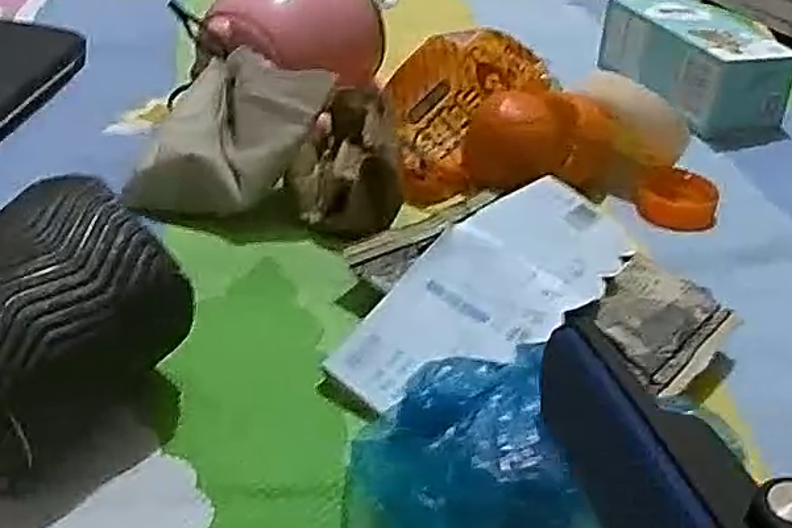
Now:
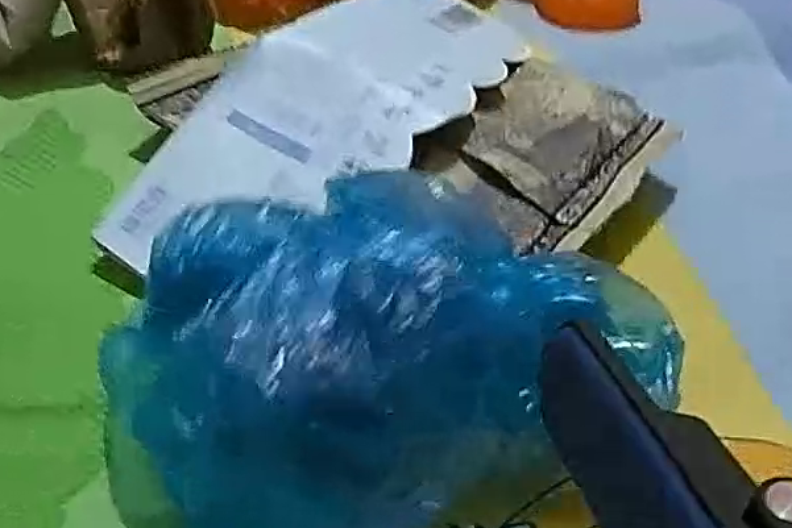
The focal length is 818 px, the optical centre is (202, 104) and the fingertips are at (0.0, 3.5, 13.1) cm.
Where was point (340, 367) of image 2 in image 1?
[542, 467]
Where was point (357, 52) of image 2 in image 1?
[521, 243]
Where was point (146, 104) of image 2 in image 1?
[356, 265]
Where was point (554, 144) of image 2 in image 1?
[654, 324]
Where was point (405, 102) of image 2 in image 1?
[557, 286]
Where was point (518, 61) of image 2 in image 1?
[628, 255]
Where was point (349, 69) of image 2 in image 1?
[517, 257]
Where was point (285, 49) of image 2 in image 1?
[470, 237]
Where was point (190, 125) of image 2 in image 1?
[398, 289]
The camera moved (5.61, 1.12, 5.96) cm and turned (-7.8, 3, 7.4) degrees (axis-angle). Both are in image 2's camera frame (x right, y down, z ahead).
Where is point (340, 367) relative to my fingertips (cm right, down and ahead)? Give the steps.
Same point in image 1: (542, 467)
Lens distortion: too large to triangulate
Estimated depth: about 10.1 cm
Right of the camera: about 1.8 cm
Down from the camera: about 3.4 cm
Offset = (right, down, depth) - fingertips = (1.8, 3.4, 10.1) - (0.0, 3.5, 13.1) = (1.8, -0.1, -3.0) cm
If I closed now, would that point be between the fingertips? maybe
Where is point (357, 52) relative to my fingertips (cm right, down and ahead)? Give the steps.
Same point in image 1: (521, 243)
Lens distortion: too large to triangulate
Estimated depth: about 20.4 cm
Right of the camera = (x - centre x) * depth / focal length = (357 - 202) * 20.4 / 818 = 3.9 cm
Down from the camera = (y - centre y) * depth / focal length = (52 - 104) * 20.4 / 818 = -1.3 cm
Offset = (right, down, depth) - fingertips = (3.9, -1.3, 20.4) - (0.0, 3.5, 13.1) = (3.9, -4.8, 7.3) cm
If I closed now, would that point be between the fingertips? no
